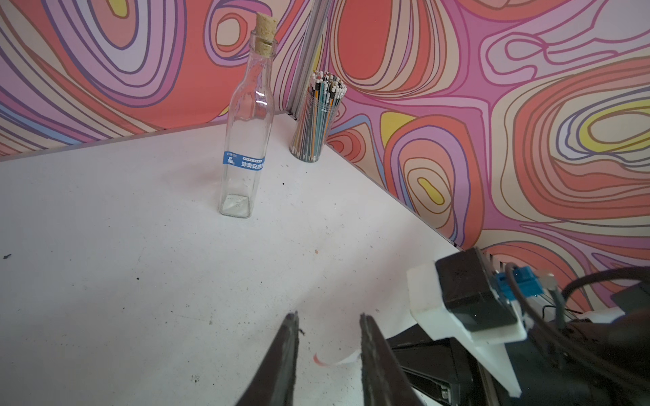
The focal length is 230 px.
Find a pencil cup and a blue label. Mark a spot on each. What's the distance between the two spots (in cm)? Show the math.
Pencil cup: pixel (319, 110), depth ≈ 50.8 cm
Blue label: pixel (235, 159), depth ≈ 31.4 cm
Offset in the image plane ≈ 17.3 cm
Depth offset = 50.8 - 31.4 = 19.4 cm
Straight-line distance = sqrt(offset in the image plane^2 + depth offset^2) = sqrt(17.3^2 + 19.4^2) = 26.0 cm
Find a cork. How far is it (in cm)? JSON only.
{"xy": [267, 23], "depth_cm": 23.9}
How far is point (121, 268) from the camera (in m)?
0.278
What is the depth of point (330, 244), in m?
0.430
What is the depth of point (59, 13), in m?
0.307
